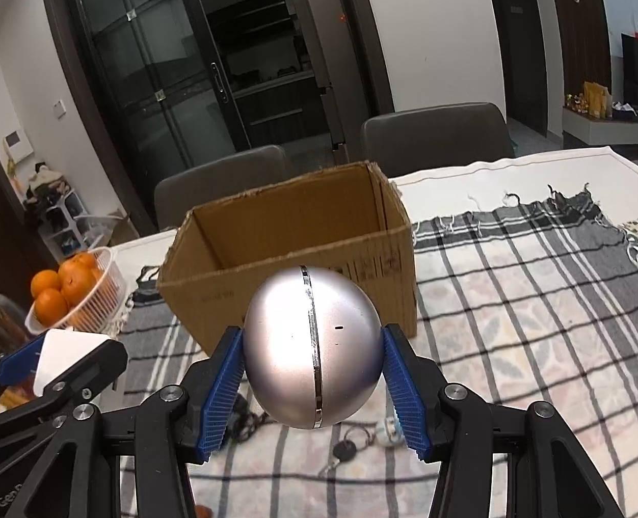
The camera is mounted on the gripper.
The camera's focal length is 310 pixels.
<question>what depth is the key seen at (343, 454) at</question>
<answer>~9.6in</answer>
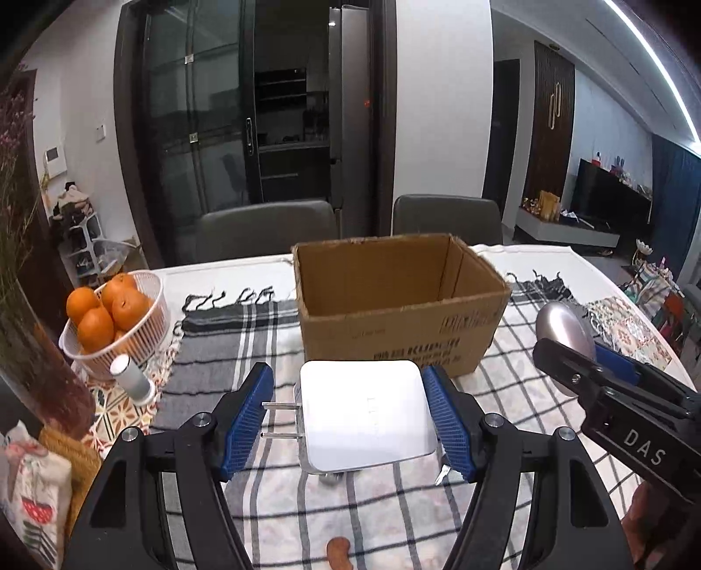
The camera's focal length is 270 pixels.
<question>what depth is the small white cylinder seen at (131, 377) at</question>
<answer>~10.8in</answer>
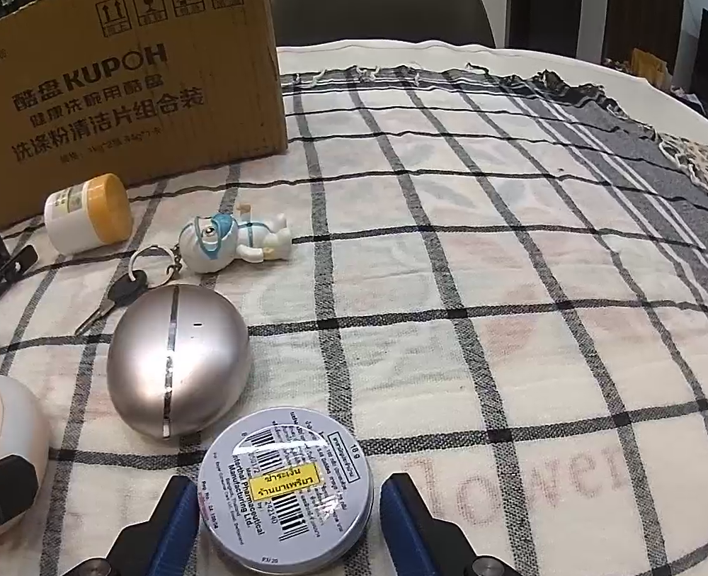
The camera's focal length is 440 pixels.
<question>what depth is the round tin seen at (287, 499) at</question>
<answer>~4.0in</answer>
